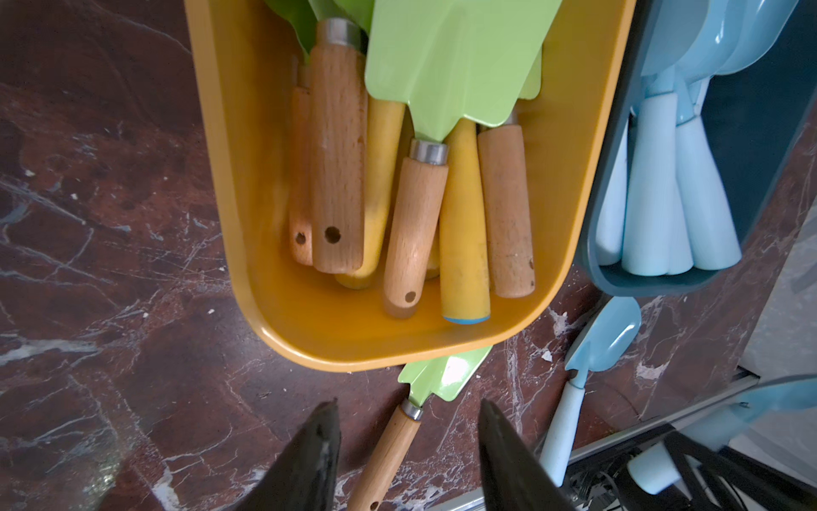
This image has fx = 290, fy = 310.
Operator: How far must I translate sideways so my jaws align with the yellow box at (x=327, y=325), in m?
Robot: 0.040 m to the left
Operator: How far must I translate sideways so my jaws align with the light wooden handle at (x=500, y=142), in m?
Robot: 0.046 m to the right
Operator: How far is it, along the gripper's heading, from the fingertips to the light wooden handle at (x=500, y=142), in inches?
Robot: 3.3 in
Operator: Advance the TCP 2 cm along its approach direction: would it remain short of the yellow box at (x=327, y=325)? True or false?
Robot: True
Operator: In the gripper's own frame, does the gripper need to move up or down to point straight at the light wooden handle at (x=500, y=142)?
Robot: Up
